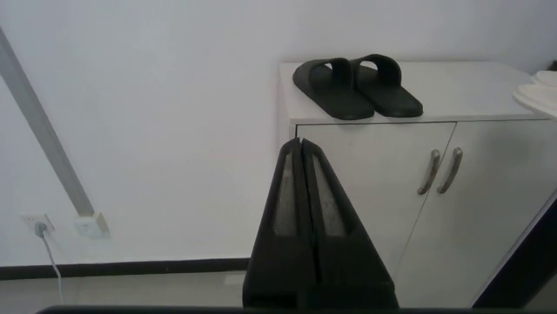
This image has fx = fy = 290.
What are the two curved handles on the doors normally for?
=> They're for pulling the doors open and closed.
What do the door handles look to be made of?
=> They look like metal, probably with a brushed finish.
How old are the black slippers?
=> The photo can't tell me how old the slippers are.
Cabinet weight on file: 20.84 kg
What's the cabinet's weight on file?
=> The cabinet's weight on file is 20.84 kg.
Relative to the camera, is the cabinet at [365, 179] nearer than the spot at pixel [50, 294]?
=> yep
